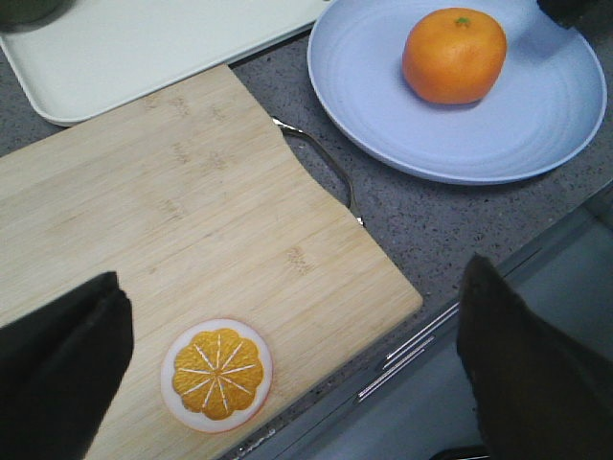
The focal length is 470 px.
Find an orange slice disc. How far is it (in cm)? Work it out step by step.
Position in the image: (217, 366)
Edges: (216, 319), (216, 431)
Apparent span = 431 − 319 = 112 px
True span ≈ 5.6 cm
Depth = focal length × true span / apparent span = 470 × 5.6 / 112 = 23.5 cm
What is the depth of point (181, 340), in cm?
25.7
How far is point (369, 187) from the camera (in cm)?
33.6
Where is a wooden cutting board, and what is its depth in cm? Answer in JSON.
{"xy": [179, 192], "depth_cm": 31.0}
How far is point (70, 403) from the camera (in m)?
0.078
